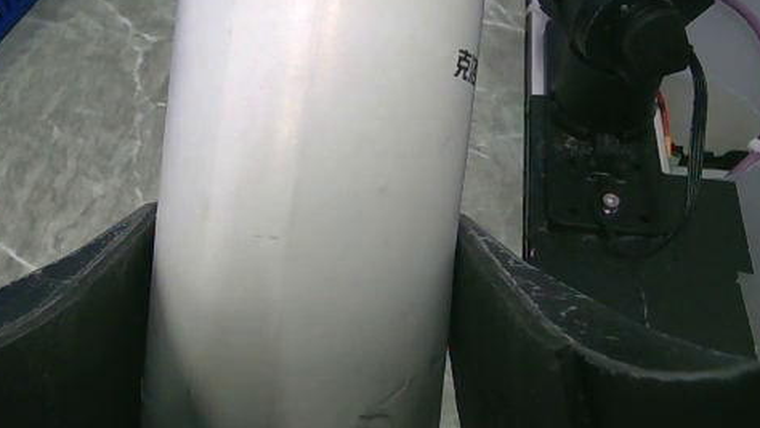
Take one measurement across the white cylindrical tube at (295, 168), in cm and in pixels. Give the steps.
Actual size ≈ 5.4 cm
Edge pixels: (163, 154), (460, 186)
Size in pixels = √((460 − 163)² + (186 − 154)²) = 299 px
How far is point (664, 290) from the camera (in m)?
0.347
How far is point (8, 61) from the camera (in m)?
0.558
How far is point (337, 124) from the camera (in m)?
0.101
